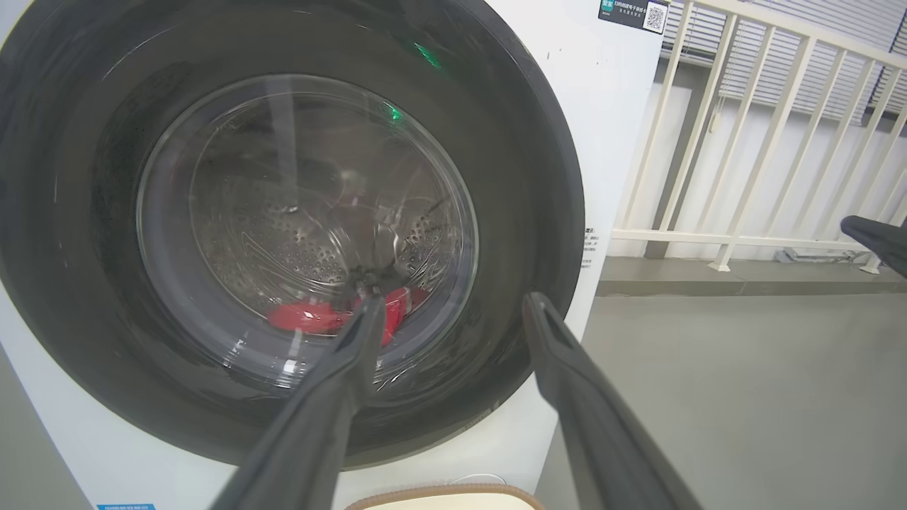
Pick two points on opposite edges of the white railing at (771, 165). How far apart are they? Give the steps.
Actual size: about 85.7 cm
Endpoints: (747, 245), (814, 25)
Apparent size = sqrt((814 - 747)^2 + (245 - 25)^2) = 230 px
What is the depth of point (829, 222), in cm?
154.9
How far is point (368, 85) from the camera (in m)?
0.26
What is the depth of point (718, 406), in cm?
79.1
